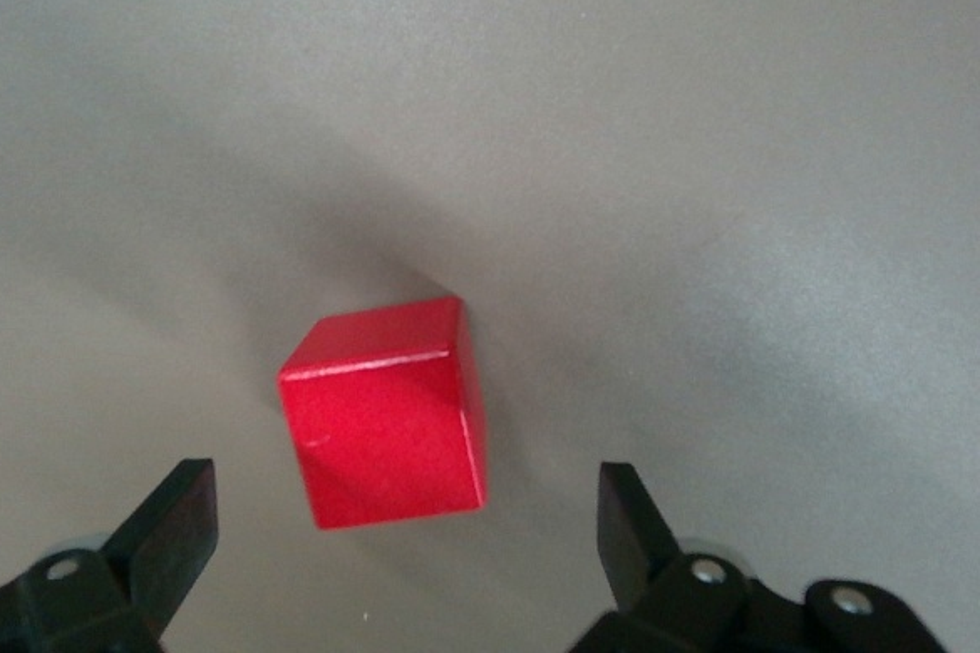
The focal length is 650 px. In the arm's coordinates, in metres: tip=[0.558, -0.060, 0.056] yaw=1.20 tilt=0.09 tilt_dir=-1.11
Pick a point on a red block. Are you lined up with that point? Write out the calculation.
Red block: at (387, 416)
Where the gripper would land: (412, 483)
Offset right in the image ≈ -0.005 m
Offset up in the image ≈ 0.019 m
Image right, in the arm's axes = (cos(yaw), sin(yaw)) = (cos(1.20), sin(1.20)) = (0.362, 0.932)
Image up, in the arm's axes = (-sin(yaw), cos(yaw)) = (-0.932, 0.362)
Move = offset right · image right + offset up · image up = -0.005 · (0.362, 0.932) + 0.019 · (-0.932, 0.362) = (-0.020, 0.002) m
New position = tip + move = (0.558, -0.060) + (-0.020, 0.002) = (0.538, -0.058) m
Distance to move = √((-0.020)² + 0.002²) = 0.02010 m
Lined up (within 0.02 m)? 0.02010 ≥ 0.02, so no
